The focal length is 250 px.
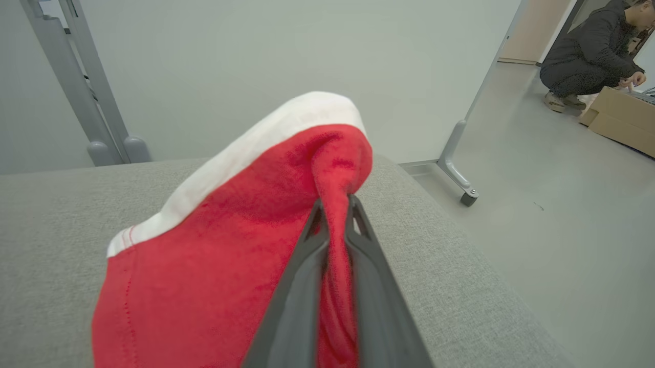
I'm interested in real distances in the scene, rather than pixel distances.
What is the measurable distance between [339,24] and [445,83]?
1.241 ft

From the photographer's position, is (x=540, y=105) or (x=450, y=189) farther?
(x=540, y=105)

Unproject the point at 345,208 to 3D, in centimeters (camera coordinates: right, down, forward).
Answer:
(0.6, 0.8, 8.3)

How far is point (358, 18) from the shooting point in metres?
0.541

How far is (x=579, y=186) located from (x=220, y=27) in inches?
62.63

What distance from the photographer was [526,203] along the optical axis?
39.74 inches

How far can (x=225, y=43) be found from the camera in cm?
49.1

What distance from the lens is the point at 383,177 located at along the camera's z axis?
0.347 meters

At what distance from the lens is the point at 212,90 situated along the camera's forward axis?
0.539 metres

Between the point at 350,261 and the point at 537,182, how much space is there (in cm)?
143.7

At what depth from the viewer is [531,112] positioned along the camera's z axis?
183.8 centimetres

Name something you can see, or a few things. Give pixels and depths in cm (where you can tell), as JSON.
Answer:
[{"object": "caster", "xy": [466, 198], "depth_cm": 93.1}, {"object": "red garment", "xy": [215, 256]}, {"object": "floor", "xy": [563, 214], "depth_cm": 98.0}, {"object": "white band", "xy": [240, 153]}, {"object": "cardboard box", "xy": [621, 120]}, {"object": "person", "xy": [588, 46], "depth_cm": 169.5}]

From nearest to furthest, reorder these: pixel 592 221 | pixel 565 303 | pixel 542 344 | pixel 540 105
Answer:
pixel 542 344 → pixel 565 303 → pixel 592 221 → pixel 540 105

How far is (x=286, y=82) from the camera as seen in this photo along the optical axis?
580mm

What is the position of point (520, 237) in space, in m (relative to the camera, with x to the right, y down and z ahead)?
(0.681, 0.193, 0.863)

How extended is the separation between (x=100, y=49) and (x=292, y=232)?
571 mm

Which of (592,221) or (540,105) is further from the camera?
(540,105)

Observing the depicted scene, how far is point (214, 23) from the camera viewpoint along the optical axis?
464 mm
